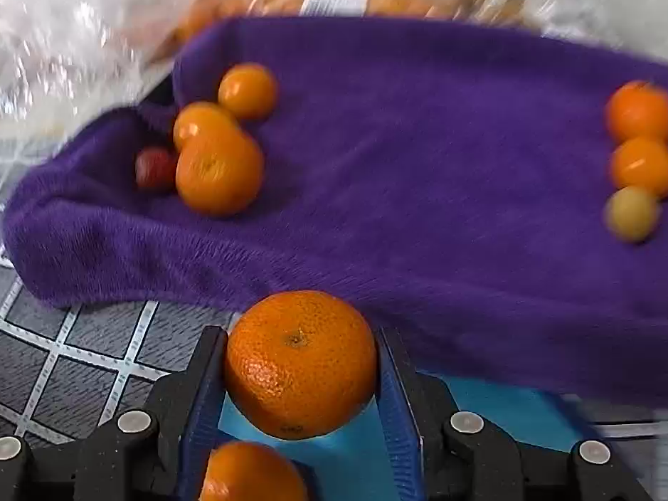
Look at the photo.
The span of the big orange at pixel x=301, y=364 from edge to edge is 3.7 centimeters.
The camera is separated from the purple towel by 19.4 centimeters.
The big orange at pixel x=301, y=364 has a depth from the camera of 9.8 centimeters.
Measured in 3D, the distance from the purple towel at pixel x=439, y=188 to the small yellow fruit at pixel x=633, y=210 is 9.1 centimeters.
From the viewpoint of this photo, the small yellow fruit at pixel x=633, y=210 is 14.7 centimeters away.
